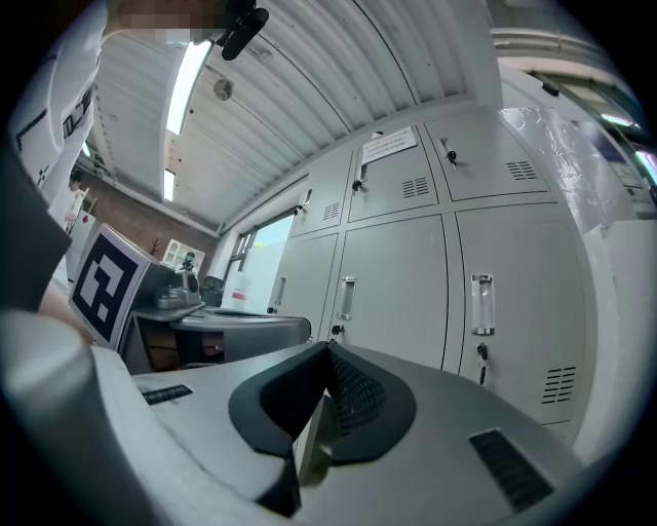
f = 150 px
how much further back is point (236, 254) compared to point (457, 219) Approximately 322 centimeters.
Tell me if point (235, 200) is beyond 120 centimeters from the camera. Yes.
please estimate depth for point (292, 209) Approximately 236 centimeters.
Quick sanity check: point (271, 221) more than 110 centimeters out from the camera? Yes.
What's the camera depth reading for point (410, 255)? Approximately 31 centimeters.
